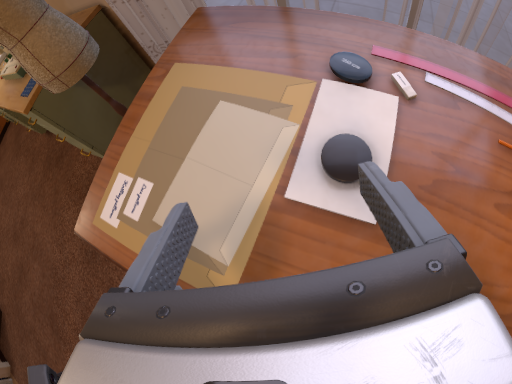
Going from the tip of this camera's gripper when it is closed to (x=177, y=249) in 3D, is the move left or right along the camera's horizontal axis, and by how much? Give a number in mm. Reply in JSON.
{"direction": "left", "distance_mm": 51}

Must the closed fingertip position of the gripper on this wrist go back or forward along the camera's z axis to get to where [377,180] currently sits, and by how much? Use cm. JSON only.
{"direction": "back", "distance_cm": 3.5}

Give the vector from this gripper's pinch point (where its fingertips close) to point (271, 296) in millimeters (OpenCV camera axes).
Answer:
(-6, 22, -92)

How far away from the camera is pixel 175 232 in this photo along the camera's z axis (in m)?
0.13

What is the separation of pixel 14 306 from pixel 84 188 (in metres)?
1.46

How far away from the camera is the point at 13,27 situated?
400mm

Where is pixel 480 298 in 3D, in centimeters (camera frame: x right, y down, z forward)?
(4.8, 2.3, 3.8)

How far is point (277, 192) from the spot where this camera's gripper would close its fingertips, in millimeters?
269

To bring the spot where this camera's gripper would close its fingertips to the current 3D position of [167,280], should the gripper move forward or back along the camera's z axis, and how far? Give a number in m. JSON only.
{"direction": "back", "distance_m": 0.040}

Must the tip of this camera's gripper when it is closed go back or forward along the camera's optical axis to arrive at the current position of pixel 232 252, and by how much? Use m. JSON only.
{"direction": "forward", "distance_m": 0.255}

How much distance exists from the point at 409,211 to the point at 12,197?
3.09m

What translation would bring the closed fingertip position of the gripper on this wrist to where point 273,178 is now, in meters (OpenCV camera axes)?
(0.019, -0.026, 0.276)

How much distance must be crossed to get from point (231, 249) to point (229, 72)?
36.6 centimetres

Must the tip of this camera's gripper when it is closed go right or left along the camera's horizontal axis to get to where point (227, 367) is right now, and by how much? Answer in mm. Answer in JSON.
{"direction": "left", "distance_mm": 16}

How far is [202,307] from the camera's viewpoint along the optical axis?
0.204ft

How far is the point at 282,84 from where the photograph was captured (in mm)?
479

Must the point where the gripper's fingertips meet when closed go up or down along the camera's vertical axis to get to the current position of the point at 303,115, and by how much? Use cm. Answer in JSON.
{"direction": "up", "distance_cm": 14.0}

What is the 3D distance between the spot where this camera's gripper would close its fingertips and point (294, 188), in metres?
0.26

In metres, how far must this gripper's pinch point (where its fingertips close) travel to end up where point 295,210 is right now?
0.26

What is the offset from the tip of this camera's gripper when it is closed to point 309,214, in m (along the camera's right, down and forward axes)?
(0.073, 0.032, 0.246)
